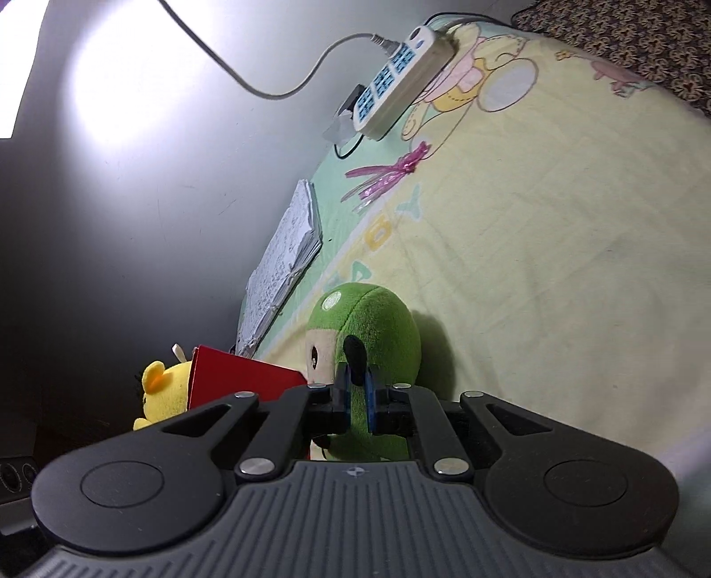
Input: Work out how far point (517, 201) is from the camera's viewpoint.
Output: Maybe 7.3 inches.
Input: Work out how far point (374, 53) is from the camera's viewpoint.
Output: Maybe 17.2 inches.
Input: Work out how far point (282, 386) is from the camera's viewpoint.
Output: Maybe 13.3 inches.
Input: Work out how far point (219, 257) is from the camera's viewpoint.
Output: Maybe 27.8 inches.
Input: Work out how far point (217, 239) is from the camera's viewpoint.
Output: Maybe 26.3 inches.
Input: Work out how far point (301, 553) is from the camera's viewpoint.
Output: Maybe 1.5 inches.
